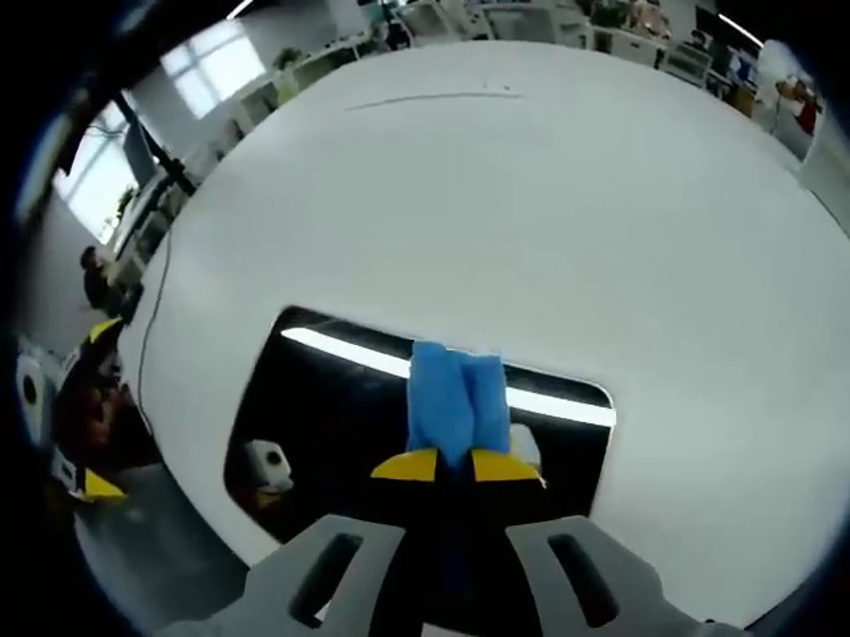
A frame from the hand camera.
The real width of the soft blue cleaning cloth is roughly 40 millimetres.
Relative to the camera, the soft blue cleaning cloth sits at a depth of 110 millimetres.
